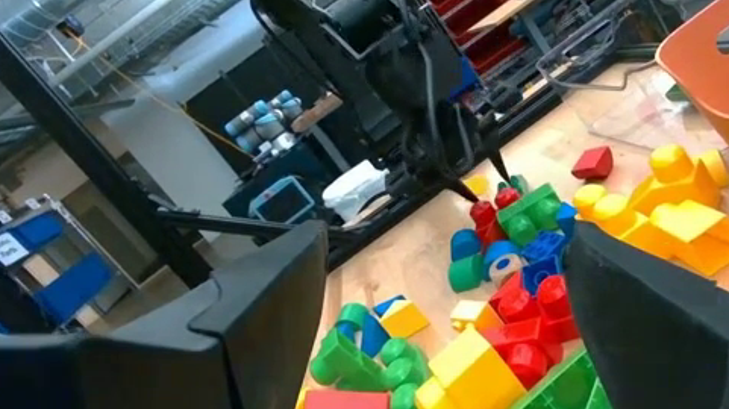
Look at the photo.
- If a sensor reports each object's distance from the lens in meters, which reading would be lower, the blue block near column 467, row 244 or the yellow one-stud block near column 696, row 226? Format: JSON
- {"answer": "the yellow one-stud block"}
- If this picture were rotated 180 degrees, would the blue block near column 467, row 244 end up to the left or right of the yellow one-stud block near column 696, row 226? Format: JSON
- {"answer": "right"}
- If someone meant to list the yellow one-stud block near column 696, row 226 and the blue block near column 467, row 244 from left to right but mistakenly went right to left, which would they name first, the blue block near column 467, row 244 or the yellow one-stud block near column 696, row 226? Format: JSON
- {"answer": "the yellow one-stud block"}
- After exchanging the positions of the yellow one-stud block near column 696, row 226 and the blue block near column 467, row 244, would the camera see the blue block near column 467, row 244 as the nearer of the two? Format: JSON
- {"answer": "yes"}
